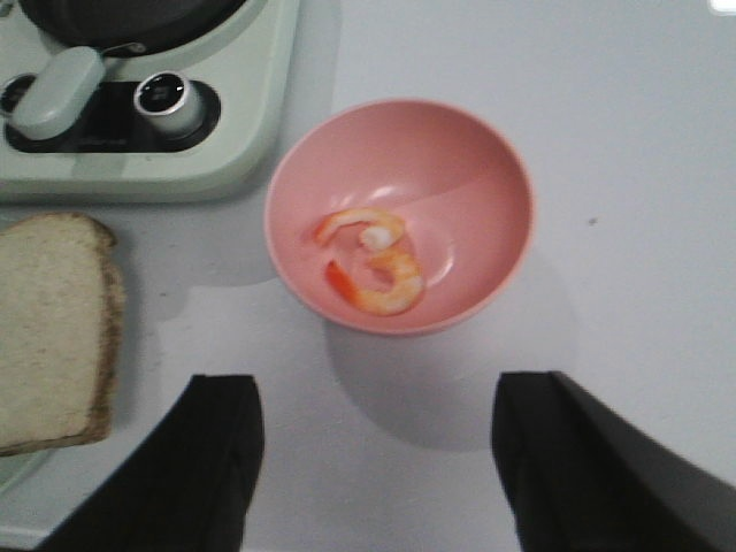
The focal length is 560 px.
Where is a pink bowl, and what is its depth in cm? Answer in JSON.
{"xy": [482, 173], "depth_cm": 31.0}
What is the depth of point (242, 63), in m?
0.336
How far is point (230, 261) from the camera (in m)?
0.352
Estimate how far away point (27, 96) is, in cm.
29.5
